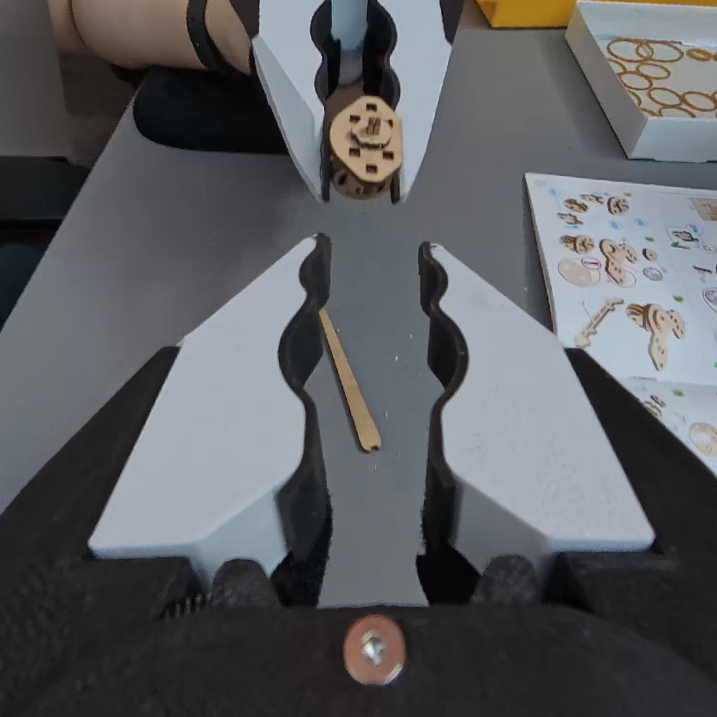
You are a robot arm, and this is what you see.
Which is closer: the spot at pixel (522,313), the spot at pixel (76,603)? the spot at pixel (76,603)
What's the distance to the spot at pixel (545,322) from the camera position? approximately 0.269 meters
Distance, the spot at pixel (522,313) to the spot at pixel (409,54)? approximately 0.124 meters
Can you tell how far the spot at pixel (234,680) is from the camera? approximately 0.054 meters
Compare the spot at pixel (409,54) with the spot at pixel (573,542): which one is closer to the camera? the spot at pixel (573,542)
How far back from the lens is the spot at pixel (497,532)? approximately 0.071 meters
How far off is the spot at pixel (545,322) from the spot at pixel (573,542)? approximately 0.219 meters
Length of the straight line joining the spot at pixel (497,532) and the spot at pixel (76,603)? approximately 0.049 meters
